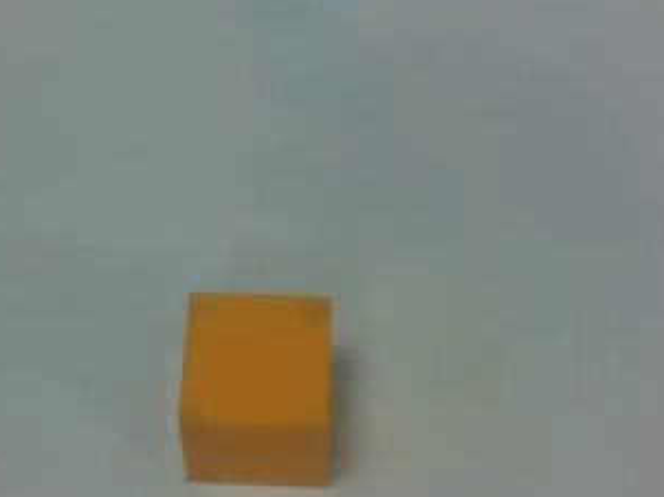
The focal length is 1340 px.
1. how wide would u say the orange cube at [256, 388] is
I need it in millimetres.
Roughly 40 millimetres.
